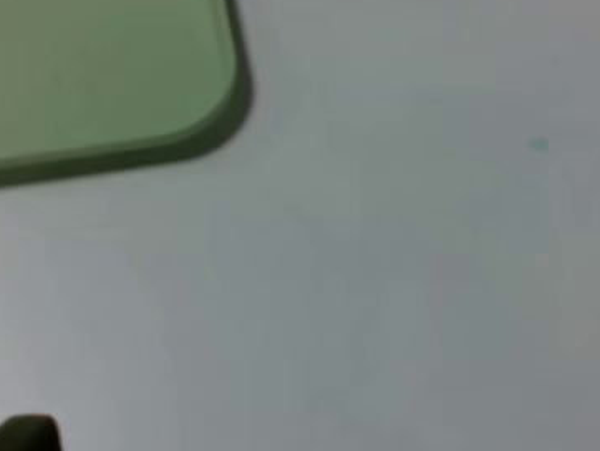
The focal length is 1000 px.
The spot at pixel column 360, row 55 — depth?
Roughly 13.9 inches from the viewpoint.
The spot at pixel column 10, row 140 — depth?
Roughly 12.8 inches from the viewpoint.
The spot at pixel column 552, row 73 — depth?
Roughly 14.0 inches from the viewpoint.
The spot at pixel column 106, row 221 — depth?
Roughly 12.6 inches from the viewpoint.
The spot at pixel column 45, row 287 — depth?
Roughly 12.2 inches from the viewpoint.
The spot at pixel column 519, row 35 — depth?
Roughly 14.2 inches from the viewpoint.
